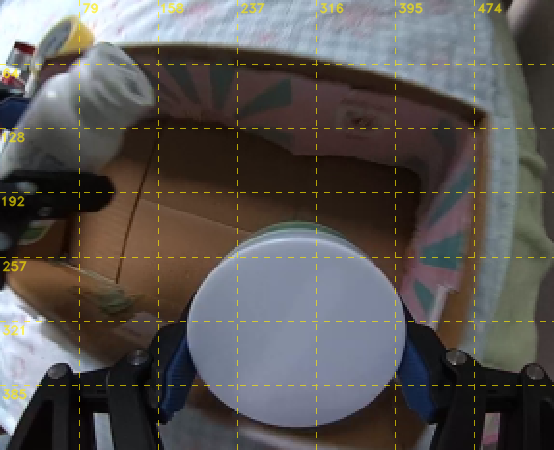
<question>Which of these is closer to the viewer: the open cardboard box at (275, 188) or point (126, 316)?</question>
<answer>point (126, 316)</answer>
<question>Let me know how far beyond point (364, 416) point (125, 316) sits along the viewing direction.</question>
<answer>45 mm</answer>
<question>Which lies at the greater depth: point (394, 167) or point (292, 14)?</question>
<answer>point (292, 14)</answer>
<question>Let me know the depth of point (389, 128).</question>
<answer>150 mm</answer>
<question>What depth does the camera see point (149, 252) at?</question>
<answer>223 mm</answer>
